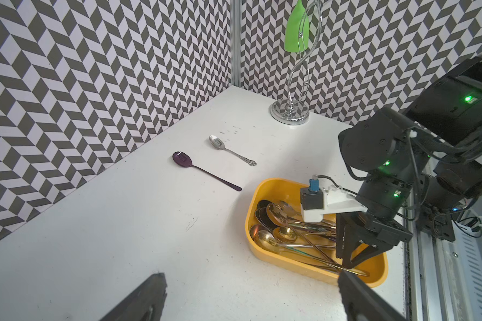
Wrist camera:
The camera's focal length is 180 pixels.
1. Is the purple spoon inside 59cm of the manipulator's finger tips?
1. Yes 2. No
1
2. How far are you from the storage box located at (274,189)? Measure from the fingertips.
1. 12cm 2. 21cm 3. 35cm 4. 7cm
3
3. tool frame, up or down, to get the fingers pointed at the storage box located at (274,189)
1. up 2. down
2
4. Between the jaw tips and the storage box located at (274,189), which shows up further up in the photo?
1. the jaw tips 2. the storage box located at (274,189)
2
